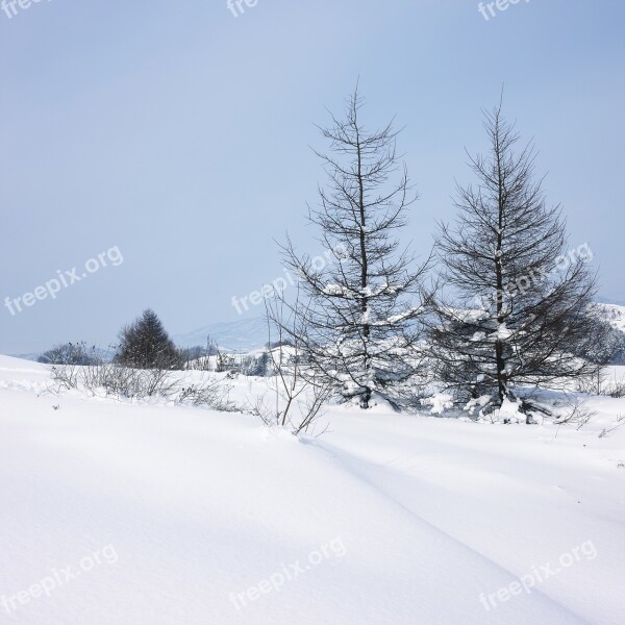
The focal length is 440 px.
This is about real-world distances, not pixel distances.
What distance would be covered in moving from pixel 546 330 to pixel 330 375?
5.10m

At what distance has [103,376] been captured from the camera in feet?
24.2

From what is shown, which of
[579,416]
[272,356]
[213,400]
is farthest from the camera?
[579,416]

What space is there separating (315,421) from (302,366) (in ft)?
11.6

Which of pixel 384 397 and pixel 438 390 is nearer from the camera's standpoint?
pixel 384 397

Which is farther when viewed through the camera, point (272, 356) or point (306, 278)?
point (306, 278)

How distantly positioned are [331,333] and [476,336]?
3500 mm

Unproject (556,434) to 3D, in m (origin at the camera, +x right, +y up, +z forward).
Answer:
(3.95, -1.98, 7.18)

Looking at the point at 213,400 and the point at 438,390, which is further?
the point at 438,390

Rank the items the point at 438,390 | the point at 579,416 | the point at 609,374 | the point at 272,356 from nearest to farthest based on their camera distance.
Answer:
the point at 272,356 < the point at 579,416 < the point at 438,390 < the point at 609,374

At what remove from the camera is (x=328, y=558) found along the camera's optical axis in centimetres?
219

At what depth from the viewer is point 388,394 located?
431 inches

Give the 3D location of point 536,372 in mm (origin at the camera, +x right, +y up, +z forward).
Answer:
(5325, -1421, 10516)

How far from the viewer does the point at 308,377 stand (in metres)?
10.6

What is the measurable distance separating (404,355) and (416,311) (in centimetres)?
108

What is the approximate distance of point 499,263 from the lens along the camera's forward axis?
35.8ft

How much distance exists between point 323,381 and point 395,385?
1808mm

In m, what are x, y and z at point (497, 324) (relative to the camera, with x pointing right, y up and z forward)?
(4.56, -0.30, 10.92)

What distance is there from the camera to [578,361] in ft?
35.4

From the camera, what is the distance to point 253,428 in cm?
418

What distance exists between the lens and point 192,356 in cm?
3438

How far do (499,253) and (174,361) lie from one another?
9.05 m

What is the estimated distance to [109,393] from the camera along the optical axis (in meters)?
6.71
